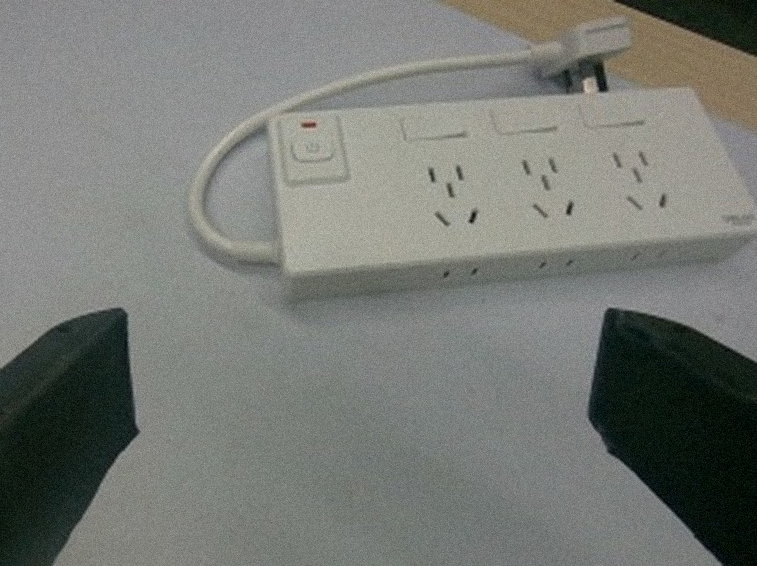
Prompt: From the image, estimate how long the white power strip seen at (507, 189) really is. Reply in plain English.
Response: The estimate for the length of the white power strip seen at (507, 189) is 24.6 cm.

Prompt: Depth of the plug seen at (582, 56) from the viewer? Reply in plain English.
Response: The plug seen at (582, 56) has a depth from the camera of 26.8 cm.

